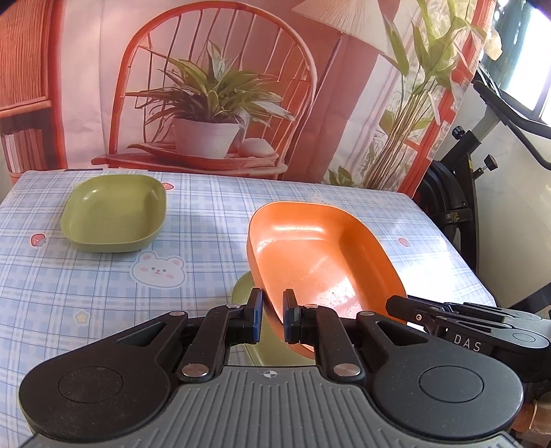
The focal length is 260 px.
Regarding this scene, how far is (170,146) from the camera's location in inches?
19.88

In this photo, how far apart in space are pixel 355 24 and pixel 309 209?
0.462 metres

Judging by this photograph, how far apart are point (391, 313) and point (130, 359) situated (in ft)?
0.692

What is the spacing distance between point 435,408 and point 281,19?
548mm

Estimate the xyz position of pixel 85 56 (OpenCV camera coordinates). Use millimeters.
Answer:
(-345, -331, 297)

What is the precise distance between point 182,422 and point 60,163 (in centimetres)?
62.2

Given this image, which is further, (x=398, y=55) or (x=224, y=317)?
(x=398, y=55)

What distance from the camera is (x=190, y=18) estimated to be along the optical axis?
0.321m

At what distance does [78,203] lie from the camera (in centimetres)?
29.3

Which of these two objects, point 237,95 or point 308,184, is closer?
point 237,95

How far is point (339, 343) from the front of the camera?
7.2 cm

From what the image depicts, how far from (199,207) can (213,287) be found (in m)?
0.147

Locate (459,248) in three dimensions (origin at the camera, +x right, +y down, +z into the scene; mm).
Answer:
(692, 56, 758)

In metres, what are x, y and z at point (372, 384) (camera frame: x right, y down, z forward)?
(0.025, 0.037, 0.052)

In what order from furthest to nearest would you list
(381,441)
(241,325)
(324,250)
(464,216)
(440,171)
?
(440,171), (464,216), (324,250), (241,325), (381,441)

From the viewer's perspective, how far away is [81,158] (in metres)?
0.441

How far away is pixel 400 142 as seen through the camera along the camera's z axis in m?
0.654

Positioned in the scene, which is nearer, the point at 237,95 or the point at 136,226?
the point at 136,226

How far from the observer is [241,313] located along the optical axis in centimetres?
10.5

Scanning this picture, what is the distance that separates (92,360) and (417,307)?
21.5 centimetres

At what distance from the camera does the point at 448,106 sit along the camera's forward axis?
0.589m

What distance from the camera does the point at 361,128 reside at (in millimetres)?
602

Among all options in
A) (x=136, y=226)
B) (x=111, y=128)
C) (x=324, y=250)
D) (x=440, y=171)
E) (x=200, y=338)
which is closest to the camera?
(x=200, y=338)
